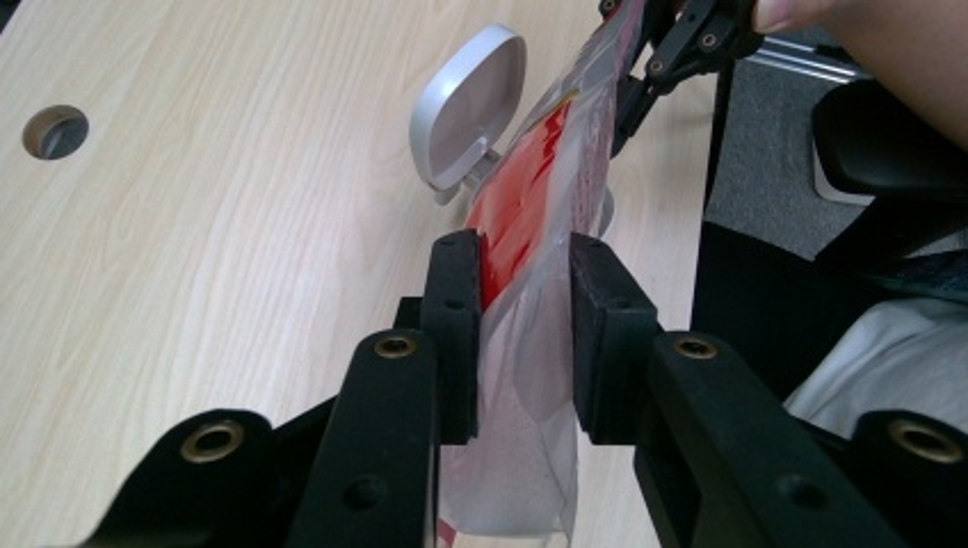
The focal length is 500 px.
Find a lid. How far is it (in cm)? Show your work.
Location: (469, 99)
Edges: (416, 168), (520, 40)
Span in the image = sqrt((520 - 416)^2 + (168 - 40)^2) = 165 px
Real span ≈ 7.5 cm
Depth = focal length * real span / span in the image = 500 * 7.5 / 165 = 22.7 cm
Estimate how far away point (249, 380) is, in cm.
34.1
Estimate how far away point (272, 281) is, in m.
0.361
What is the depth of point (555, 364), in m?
0.095
